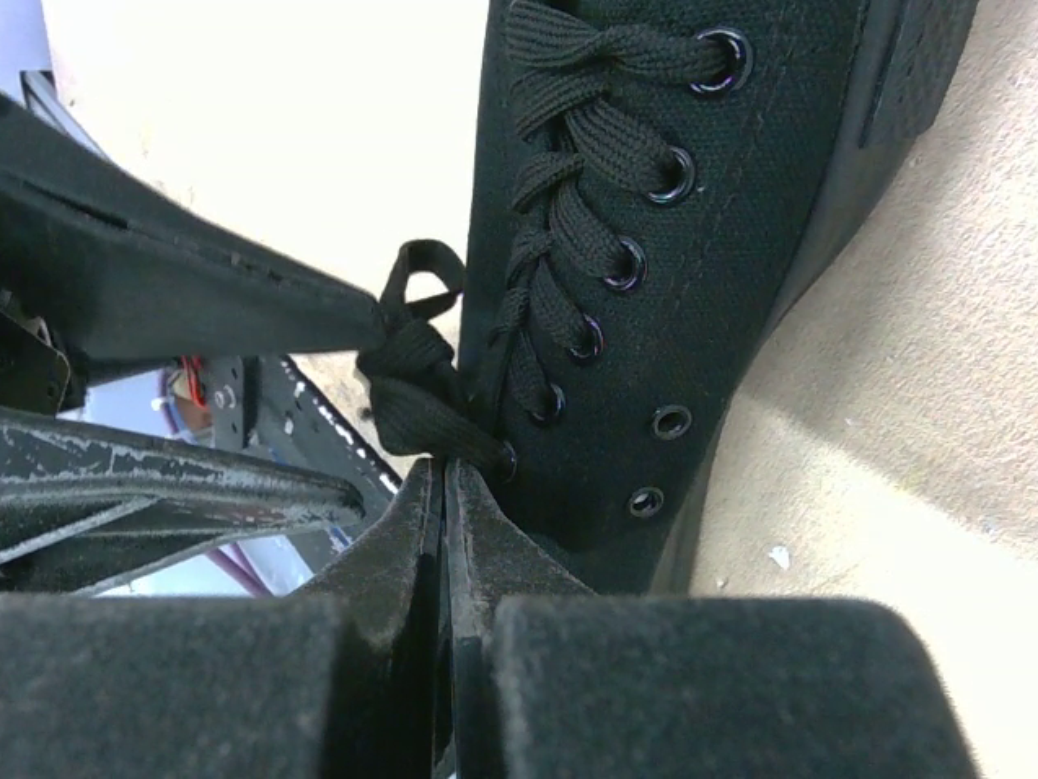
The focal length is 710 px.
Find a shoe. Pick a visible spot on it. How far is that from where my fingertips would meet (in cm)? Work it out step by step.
Where the fingertips would meet: at (443, 472), depth ≈ 15.0 cm
Shoe: at (699, 123), depth ≈ 10.4 cm
Forward = object depth - fingertip depth = 10.4 - 15.0 = -4.6 cm
Right of the fingertips ≈ 3.8 cm
Down from the fingertips ≈ -5.6 cm
Total distance = √(forward² + right² + down²) = √((-4.6)² + 3.8² + (-5.6)²) = 8.2 cm
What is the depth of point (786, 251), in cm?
11.2
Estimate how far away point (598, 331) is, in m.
0.124
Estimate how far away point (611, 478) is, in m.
0.135
